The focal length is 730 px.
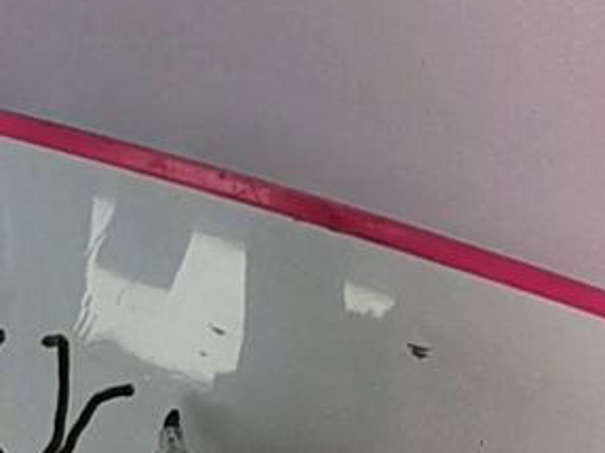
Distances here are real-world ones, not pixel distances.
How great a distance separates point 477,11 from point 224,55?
177 millimetres

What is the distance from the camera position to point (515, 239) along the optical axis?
1.657 ft

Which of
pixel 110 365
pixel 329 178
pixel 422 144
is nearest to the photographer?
pixel 110 365

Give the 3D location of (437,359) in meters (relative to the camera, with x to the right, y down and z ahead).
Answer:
(0.029, 0.027, 0.149)

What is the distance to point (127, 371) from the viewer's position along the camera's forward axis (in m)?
0.148

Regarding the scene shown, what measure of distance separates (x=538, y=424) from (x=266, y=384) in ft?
0.197

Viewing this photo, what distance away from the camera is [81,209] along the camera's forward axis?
0.149 metres

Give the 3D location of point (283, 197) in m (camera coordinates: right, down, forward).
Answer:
(-0.004, -0.006, 0.150)

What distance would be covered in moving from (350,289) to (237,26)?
37.4 cm

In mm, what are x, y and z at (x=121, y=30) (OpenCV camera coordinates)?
(-130, -146, 510)

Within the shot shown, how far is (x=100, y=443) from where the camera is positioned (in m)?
0.147

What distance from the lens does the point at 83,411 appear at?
0.148 metres

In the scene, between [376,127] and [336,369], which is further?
[376,127]

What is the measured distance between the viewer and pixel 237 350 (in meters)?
0.149

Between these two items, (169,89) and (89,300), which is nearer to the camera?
(89,300)

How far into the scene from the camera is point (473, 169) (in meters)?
0.490

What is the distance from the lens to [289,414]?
0.149 m

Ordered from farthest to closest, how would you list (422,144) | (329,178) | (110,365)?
1. (329,178)
2. (422,144)
3. (110,365)

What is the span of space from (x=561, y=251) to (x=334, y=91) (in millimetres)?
195

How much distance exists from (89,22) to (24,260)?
410 mm

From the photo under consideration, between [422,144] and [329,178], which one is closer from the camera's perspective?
[422,144]

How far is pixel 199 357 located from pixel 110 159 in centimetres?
4.6

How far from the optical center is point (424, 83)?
472mm
